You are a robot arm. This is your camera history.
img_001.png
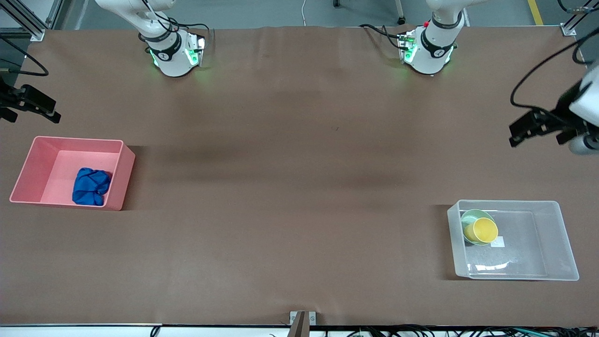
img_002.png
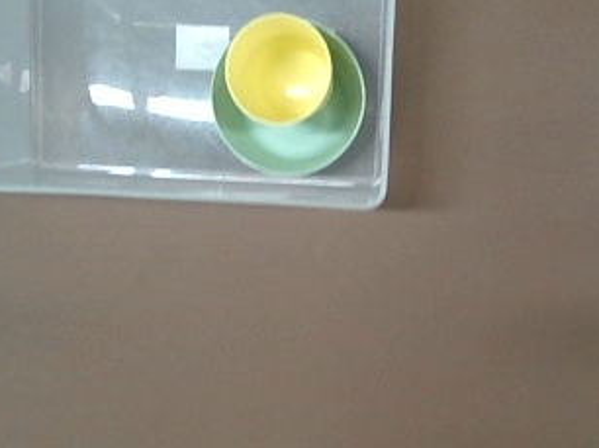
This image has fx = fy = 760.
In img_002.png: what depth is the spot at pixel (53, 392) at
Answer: 69.4 cm
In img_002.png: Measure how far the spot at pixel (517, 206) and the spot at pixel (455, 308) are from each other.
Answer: 9.9 cm
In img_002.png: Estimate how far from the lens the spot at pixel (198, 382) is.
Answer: 66.9 cm
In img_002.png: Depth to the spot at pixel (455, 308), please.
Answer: 62.2 cm
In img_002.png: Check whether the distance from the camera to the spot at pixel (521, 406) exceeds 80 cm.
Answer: no
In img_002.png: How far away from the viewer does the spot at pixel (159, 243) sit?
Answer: 66.3 cm
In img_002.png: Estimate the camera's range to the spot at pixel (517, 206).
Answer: 60.4 cm
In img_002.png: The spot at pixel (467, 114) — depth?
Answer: 60.6 cm
